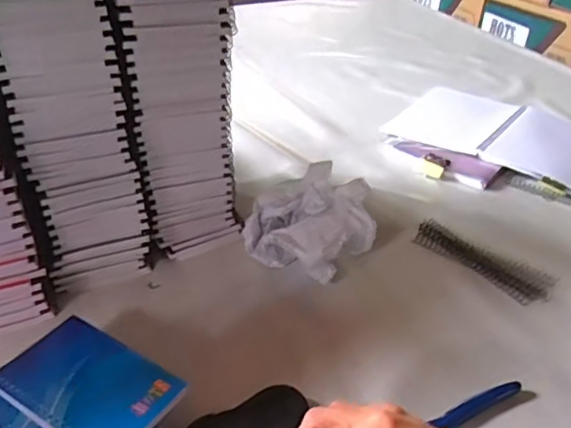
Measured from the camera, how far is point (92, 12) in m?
0.428

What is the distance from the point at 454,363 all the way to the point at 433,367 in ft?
0.066

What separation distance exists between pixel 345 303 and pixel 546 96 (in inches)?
25.13

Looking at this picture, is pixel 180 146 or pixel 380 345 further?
pixel 180 146

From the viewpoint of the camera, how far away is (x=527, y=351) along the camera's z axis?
1.600 ft

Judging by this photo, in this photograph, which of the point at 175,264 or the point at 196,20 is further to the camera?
the point at 175,264

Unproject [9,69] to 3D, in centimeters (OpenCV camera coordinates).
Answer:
(-20.7, -10.8, 42.6)

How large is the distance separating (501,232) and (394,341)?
23.4 centimetres

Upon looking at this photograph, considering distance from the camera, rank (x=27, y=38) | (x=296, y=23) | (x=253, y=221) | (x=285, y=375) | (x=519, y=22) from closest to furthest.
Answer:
1. (x=27, y=38)
2. (x=285, y=375)
3. (x=253, y=221)
4. (x=296, y=23)
5. (x=519, y=22)

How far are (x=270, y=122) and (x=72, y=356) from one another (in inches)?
18.13

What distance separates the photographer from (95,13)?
0.429 metres

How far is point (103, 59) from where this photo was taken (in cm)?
45.0

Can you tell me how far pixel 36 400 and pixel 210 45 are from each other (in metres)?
0.313

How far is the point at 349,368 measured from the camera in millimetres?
462

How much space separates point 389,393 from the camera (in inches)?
17.59

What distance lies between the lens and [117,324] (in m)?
0.512

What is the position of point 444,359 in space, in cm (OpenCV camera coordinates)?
(13.8, 12.6, 46.9)

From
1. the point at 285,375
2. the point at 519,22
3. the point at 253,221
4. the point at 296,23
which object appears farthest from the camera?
the point at 519,22

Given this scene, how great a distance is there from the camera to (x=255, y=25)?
46.65 inches

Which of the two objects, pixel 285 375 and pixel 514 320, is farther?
pixel 514 320

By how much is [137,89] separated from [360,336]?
29.1 centimetres

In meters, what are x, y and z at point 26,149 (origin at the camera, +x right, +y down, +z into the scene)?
(-0.212, -0.053, 0.465)

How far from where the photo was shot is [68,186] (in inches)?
19.53
